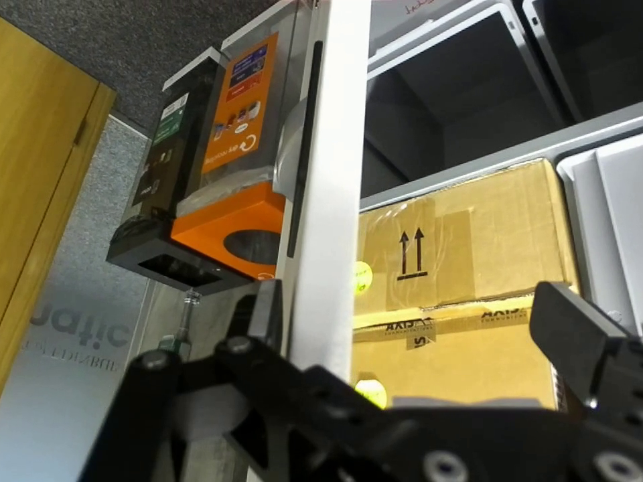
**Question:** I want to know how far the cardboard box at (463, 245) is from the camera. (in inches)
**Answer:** 26.1

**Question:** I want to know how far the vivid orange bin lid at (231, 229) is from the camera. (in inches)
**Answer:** 40.7

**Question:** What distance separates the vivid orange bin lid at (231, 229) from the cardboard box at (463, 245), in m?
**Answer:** 0.549

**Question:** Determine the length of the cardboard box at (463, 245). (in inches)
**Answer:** 11.8

